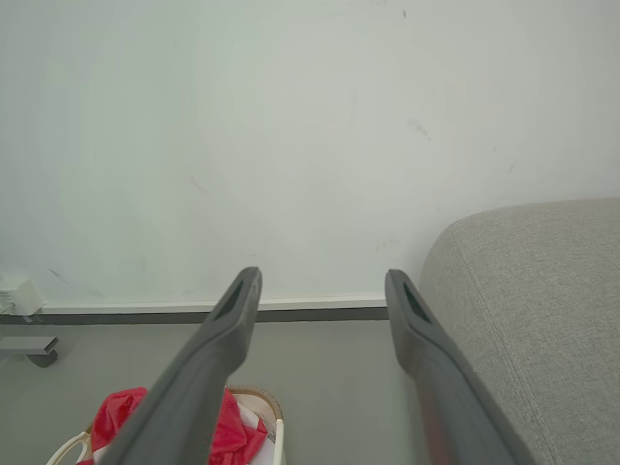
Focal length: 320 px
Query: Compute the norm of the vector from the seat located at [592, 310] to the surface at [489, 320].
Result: 8.2 cm.
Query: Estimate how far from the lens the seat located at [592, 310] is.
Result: 23.7 cm.
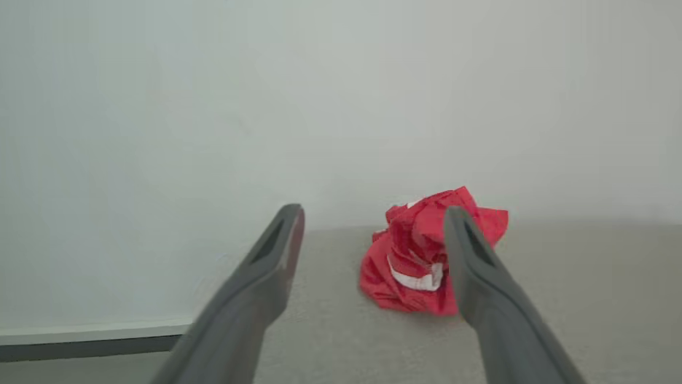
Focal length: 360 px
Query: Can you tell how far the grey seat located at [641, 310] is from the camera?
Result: 33.1 cm.
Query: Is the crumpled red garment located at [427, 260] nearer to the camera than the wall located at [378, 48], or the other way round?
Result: The crumpled red garment.
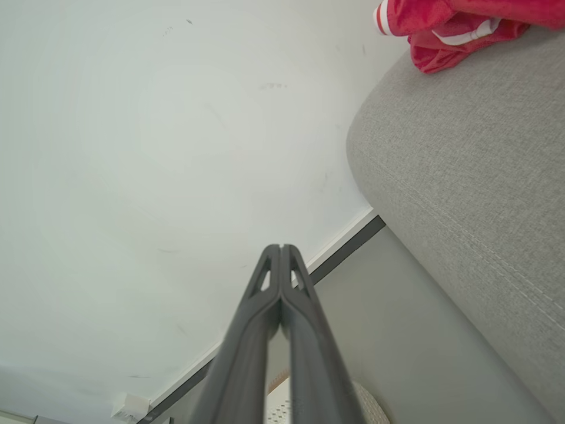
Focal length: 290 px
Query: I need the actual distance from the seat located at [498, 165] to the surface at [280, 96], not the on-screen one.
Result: 42.8 cm.
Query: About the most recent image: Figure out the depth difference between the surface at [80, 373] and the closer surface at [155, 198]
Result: 22.2 cm.
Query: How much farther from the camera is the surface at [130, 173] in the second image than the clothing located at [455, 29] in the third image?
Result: 26.3 cm.
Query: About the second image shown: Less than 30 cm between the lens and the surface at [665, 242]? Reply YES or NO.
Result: NO.
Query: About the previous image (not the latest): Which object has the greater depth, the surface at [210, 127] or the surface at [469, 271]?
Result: The surface at [210, 127].
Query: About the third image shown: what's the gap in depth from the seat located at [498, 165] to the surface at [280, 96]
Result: 35.3 cm.
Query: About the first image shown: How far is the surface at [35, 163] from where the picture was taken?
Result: 67.6 cm.
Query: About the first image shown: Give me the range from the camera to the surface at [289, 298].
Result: 75.3 cm.
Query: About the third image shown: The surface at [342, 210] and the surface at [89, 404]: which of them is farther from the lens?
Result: The surface at [89, 404].
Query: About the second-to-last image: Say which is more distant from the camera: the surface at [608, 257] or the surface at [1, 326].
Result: The surface at [1, 326].
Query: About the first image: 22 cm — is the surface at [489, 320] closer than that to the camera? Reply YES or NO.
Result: NO.
